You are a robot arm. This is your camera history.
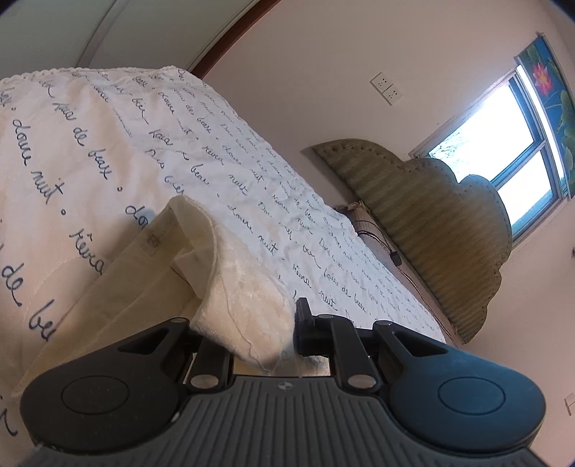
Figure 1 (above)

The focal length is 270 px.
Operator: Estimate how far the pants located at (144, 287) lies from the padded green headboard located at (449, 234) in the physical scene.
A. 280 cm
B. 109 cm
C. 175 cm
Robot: C
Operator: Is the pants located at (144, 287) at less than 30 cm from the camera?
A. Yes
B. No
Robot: A
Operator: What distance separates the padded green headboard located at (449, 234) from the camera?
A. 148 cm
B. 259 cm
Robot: A
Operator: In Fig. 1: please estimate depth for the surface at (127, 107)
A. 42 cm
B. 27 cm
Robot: B
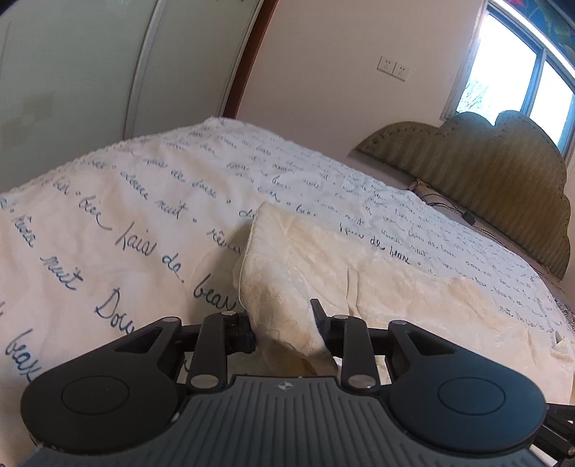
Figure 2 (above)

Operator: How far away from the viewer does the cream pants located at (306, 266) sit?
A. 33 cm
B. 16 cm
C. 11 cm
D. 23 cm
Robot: D
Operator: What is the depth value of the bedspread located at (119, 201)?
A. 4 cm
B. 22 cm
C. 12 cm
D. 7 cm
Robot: B
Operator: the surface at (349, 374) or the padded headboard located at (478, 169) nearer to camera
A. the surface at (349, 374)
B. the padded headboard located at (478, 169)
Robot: A
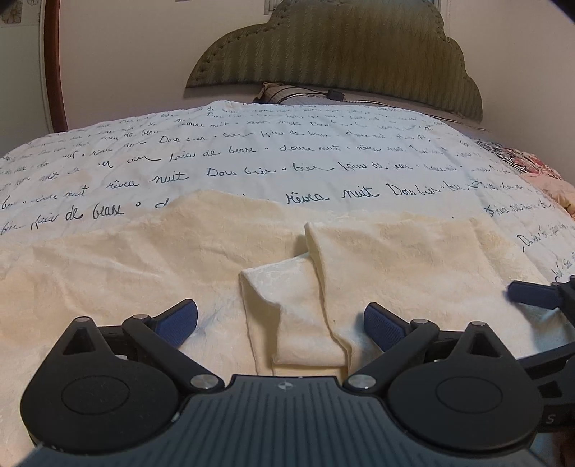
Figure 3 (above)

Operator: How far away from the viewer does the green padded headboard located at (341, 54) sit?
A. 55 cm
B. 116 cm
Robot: B
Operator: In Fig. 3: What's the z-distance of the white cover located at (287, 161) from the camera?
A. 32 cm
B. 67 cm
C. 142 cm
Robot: A
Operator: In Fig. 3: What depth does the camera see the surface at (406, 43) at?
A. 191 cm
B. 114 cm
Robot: B
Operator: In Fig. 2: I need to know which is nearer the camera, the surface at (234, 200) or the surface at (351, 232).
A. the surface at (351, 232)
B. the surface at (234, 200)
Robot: B
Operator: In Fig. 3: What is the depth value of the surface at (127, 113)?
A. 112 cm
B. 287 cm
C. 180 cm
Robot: A
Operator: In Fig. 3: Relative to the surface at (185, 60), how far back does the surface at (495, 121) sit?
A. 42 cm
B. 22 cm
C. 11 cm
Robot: A
